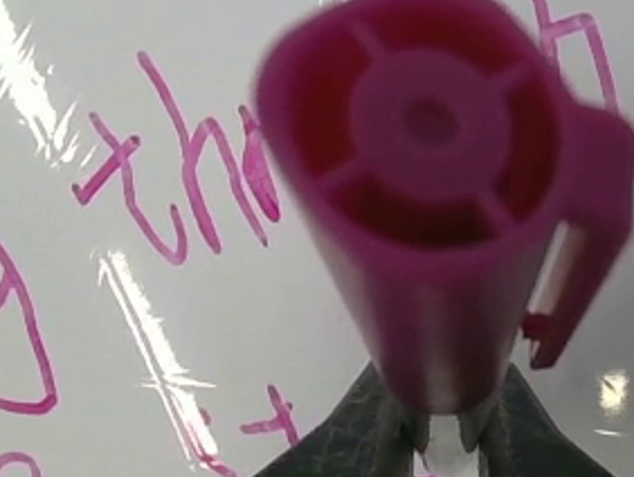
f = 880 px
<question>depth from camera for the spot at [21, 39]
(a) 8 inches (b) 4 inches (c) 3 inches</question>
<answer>a</answer>
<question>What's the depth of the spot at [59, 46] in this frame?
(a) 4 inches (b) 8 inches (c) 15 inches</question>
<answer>b</answer>
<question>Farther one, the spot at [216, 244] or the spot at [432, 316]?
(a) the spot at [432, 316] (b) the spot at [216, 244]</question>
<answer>b</answer>
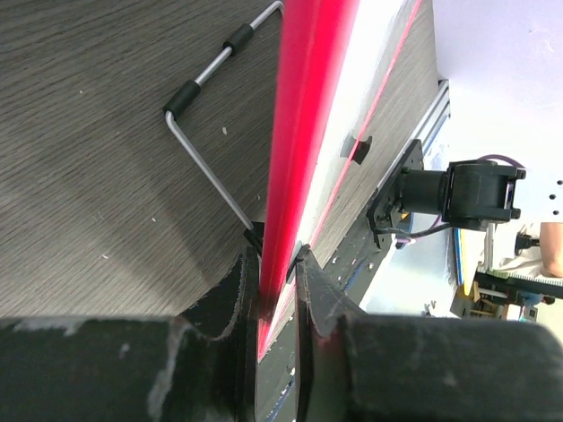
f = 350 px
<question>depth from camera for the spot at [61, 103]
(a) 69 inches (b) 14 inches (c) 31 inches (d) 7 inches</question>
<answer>d</answer>
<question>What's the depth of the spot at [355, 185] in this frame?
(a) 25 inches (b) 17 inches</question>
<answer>b</answer>
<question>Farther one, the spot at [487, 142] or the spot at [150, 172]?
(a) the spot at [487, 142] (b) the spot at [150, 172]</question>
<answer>a</answer>
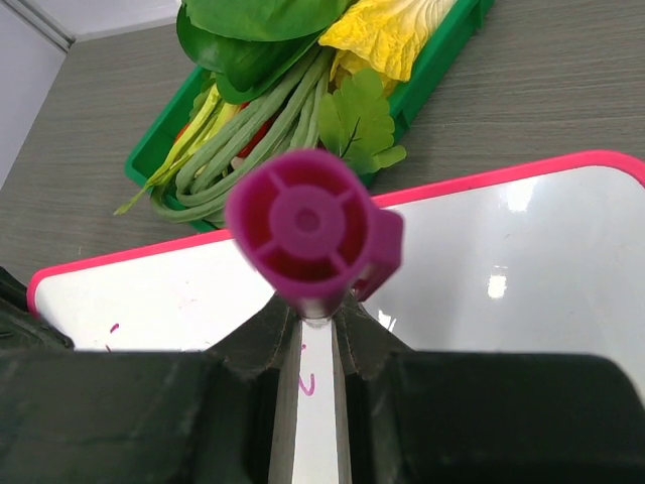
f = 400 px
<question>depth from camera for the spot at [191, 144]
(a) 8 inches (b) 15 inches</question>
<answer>b</answer>
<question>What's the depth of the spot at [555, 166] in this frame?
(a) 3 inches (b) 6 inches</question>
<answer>b</answer>
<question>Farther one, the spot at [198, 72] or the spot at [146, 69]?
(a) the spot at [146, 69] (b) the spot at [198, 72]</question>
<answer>a</answer>
